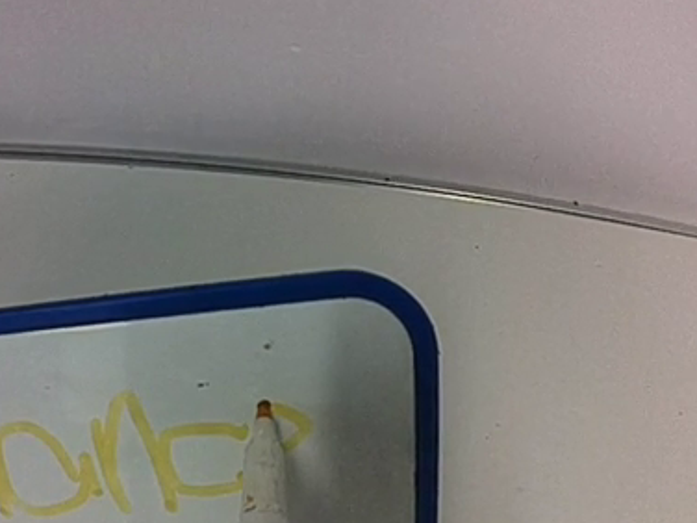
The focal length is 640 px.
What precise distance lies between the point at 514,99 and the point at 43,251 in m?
0.36

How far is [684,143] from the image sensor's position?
0.43 meters

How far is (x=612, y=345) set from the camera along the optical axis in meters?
0.37

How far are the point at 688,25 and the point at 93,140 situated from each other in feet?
1.64

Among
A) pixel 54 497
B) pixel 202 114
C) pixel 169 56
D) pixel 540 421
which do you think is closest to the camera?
pixel 54 497

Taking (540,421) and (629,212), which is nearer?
(540,421)

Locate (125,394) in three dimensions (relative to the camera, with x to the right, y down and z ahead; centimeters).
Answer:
(-4.8, 2.9, 13.1)

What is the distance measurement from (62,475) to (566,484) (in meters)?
0.25

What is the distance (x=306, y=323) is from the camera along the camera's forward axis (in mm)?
132

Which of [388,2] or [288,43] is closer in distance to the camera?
[388,2]

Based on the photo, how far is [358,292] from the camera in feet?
0.44

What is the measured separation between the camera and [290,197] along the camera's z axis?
46.6cm

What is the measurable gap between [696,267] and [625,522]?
8.28 inches

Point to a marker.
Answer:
[262, 516]

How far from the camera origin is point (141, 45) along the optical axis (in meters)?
0.47

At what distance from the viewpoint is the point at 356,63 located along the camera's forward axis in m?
0.46

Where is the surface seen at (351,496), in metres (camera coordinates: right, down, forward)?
(0.001, 0.053, 0.140)

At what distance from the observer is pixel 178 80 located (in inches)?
19.44
